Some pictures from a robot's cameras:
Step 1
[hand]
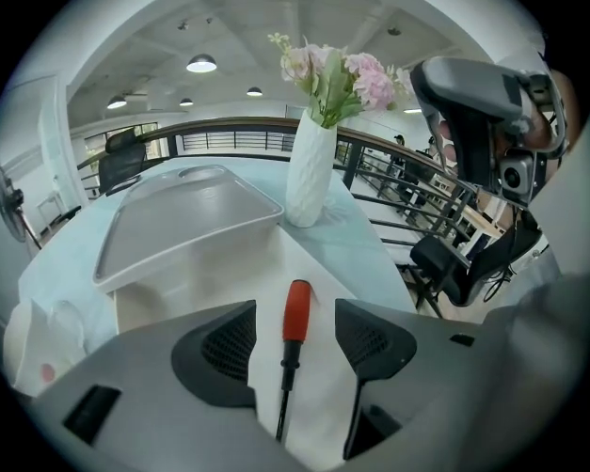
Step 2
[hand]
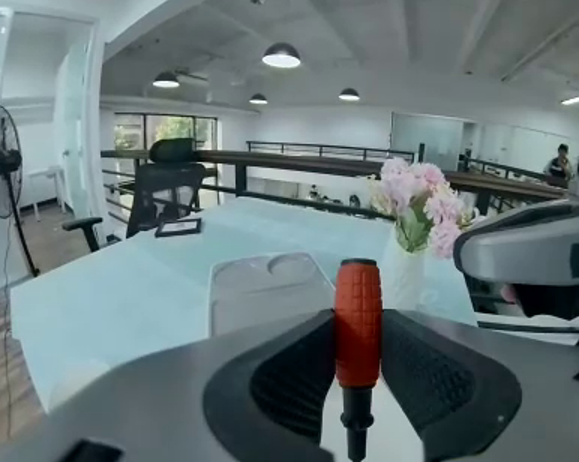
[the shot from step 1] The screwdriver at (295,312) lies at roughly 0.121 m from the camera.
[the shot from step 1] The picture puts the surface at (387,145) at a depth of 0.694 m.
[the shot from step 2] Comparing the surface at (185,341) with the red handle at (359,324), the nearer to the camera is the red handle at (359,324).
